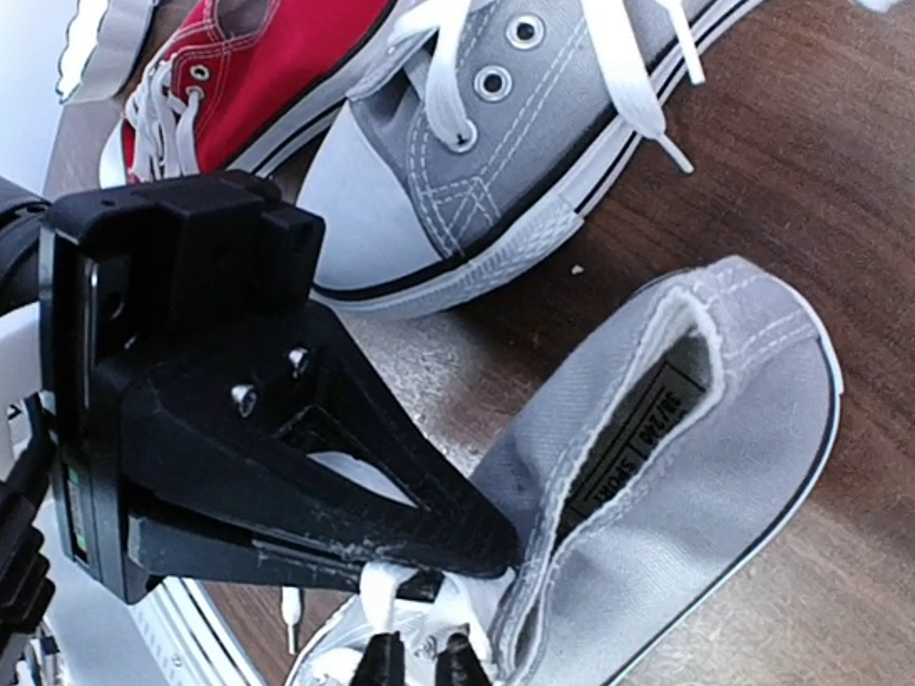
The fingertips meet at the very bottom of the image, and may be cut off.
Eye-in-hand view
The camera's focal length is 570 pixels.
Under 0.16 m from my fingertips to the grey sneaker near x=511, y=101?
yes
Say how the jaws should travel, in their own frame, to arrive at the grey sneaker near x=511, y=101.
right 0.023 m, up 0.092 m, forward 0.081 m
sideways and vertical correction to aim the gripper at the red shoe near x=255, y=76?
left 0.066 m, up 0.107 m
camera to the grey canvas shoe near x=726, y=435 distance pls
approx. 0.104 m
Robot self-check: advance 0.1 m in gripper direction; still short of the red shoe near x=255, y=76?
yes
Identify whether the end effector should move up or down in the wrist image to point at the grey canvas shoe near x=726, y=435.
up
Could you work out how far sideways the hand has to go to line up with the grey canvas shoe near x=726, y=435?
right 0.064 m
